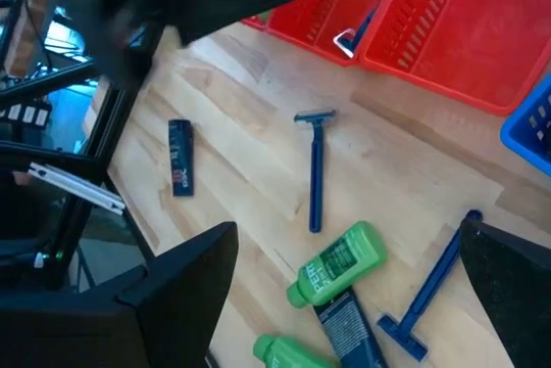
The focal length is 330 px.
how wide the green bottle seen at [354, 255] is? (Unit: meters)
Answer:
0.034 meters
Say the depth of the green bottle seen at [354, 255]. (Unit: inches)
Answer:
10.1 inches
